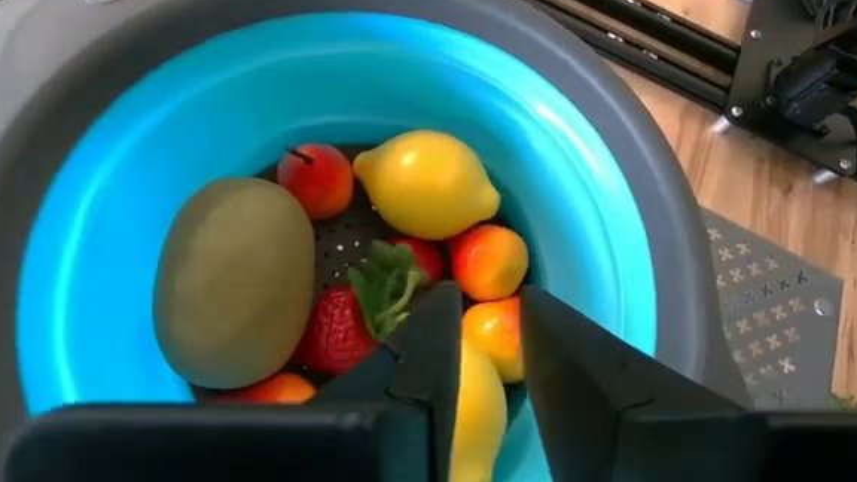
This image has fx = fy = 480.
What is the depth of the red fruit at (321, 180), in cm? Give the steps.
True size: about 2.9 cm
Endpoints: (296, 151), (345, 207)
Apparent size = sqrt((345 - 296)^2 + (207 - 151)^2) = 74 px
Distance from the camera = focal length * true size / apparent size = 480 * 2.9 / 74 = 18.8 cm
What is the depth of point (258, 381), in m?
0.153
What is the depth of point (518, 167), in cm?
18.9
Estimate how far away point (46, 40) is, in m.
0.133
